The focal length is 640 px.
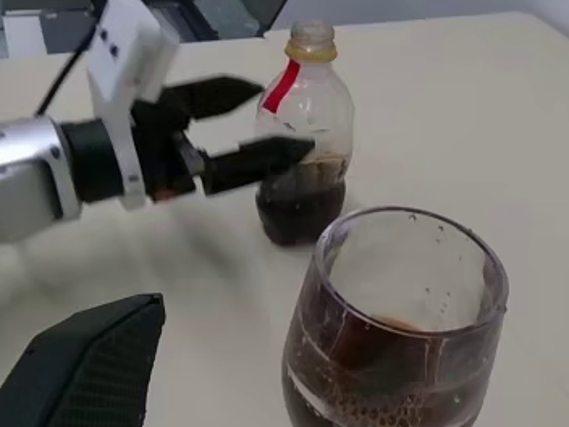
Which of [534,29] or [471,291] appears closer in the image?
[471,291]

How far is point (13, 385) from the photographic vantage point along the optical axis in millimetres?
70

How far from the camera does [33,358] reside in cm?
7.5

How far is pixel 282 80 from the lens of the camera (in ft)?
1.323

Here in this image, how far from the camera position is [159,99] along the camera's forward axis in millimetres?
359

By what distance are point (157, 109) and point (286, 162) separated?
0.086 metres

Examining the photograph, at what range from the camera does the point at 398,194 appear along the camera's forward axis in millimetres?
508

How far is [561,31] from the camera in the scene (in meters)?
0.808

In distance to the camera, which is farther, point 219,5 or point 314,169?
point 219,5

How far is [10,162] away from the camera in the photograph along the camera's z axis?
0.333 m

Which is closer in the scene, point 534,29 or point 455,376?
point 455,376

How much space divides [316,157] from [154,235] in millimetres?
128

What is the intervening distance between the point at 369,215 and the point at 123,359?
0.443ft

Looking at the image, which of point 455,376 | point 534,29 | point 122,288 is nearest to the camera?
point 455,376

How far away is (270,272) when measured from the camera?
1.406 feet

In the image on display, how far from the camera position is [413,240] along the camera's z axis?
211 mm

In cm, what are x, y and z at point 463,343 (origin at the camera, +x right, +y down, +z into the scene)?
(5.1, 3.7, 17.6)

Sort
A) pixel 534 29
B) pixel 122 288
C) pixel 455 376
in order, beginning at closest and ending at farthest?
pixel 455 376 < pixel 122 288 < pixel 534 29

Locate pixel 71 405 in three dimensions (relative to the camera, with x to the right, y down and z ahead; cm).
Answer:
(-2.3, 2.1, 6.8)

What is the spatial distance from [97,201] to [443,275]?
0.227 meters

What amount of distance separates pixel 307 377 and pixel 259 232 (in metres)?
0.265

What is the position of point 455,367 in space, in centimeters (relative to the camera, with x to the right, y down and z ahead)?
(5.0, 4.5, 18.0)

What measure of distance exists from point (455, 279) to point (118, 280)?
26.4 cm
